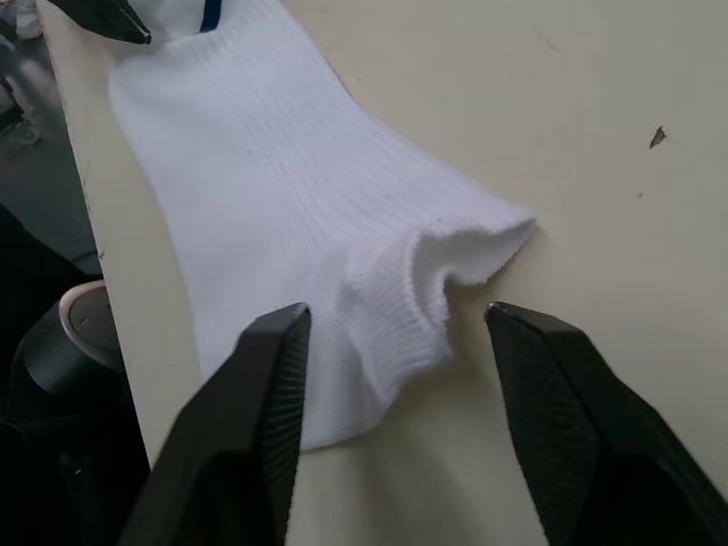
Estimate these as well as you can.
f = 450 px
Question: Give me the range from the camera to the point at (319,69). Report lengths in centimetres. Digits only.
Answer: 16

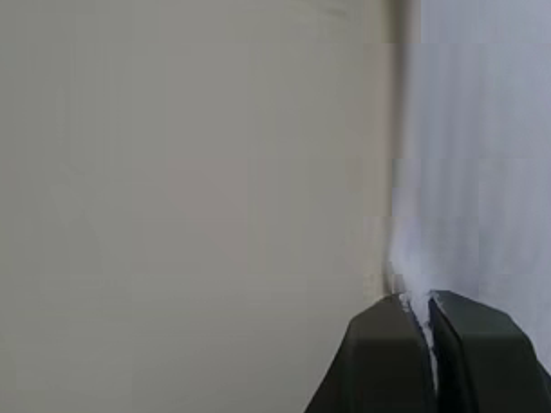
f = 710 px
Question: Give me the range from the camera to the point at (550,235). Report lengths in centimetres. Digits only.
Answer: 10

